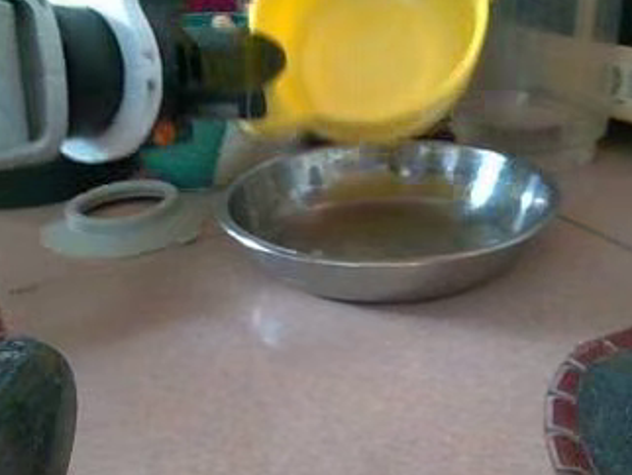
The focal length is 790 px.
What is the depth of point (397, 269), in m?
0.322
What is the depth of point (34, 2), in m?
0.251
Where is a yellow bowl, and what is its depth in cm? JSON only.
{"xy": [377, 20], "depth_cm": 40.7}
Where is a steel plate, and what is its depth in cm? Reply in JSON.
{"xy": [395, 224], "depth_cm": 41.1}
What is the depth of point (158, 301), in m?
0.380
